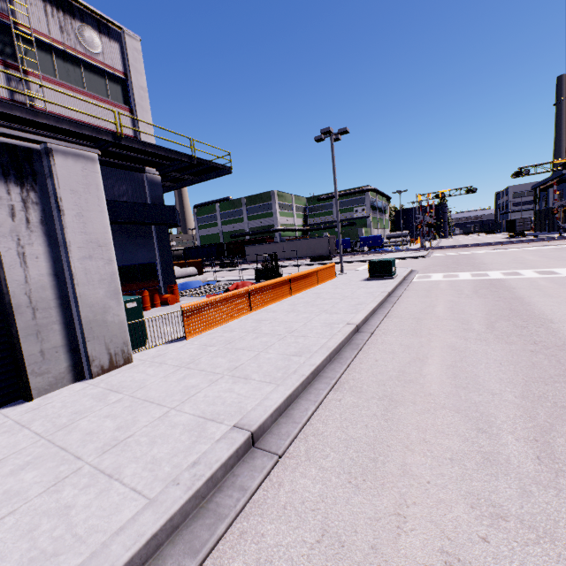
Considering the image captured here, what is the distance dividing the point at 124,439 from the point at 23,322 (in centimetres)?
335

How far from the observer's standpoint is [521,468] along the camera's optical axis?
3.06 m

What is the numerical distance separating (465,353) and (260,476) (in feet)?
16.6

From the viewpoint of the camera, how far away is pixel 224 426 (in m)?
3.92

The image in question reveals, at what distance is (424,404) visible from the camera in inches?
173

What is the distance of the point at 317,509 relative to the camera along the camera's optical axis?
283 cm

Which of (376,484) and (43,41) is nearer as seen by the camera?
(376,484)

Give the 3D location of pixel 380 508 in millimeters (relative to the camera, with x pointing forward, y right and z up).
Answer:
(2779, 960, -2210)

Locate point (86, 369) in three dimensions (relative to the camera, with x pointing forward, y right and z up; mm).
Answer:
(6102, -4242, -1859)

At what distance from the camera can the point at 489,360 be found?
5613 mm

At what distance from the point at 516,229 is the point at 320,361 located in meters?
63.5

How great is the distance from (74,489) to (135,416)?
4.48 ft

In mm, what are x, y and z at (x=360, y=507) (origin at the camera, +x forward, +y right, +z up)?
(2811, 769, -2226)

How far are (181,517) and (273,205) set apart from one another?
2416 inches

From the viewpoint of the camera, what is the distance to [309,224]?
234ft

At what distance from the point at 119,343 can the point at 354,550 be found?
6.16 metres

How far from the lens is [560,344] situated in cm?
599

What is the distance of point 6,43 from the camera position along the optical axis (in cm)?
1136

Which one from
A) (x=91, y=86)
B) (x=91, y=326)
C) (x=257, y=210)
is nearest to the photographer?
(x=91, y=326)

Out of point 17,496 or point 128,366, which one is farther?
point 128,366

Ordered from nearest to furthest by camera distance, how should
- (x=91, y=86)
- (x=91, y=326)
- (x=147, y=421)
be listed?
(x=147, y=421) < (x=91, y=326) < (x=91, y=86)

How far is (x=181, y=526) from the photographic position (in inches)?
107

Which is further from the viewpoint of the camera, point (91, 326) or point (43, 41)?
point (43, 41)
